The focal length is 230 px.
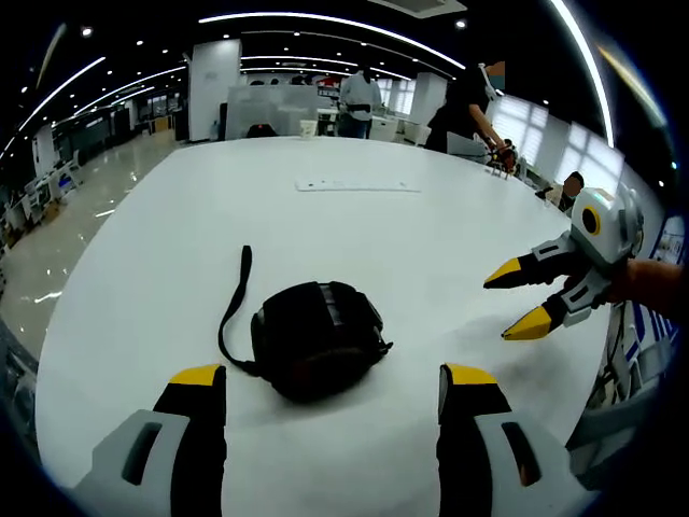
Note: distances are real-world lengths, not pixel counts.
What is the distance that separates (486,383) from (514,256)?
0.424 meters

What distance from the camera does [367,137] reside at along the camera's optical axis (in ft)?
9.041

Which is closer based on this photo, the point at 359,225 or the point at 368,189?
the point at 359,225

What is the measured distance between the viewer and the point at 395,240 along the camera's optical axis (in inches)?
13.49

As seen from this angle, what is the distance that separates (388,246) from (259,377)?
24.5 cm

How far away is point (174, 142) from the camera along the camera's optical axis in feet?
11.314

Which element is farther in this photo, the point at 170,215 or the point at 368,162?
the point at 368,162

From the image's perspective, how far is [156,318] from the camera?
0.604ft

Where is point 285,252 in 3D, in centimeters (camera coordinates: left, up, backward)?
(6.9, 1.3, -29.0)

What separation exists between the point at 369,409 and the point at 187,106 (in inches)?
221.12

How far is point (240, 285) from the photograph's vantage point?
23.4 centimetres

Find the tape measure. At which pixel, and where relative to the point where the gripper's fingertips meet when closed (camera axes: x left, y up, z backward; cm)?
(314,337), offset (1.6, 1.9, -0.1)

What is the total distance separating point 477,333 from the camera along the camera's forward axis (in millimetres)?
223

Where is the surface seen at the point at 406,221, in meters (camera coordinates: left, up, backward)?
(-0.122, 0.075, -0.395)

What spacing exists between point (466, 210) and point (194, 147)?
104.8 cm

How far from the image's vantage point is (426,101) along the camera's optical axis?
178.47 inches

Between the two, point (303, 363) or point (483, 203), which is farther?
point (483, 203)

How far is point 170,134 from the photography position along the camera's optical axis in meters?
3.420
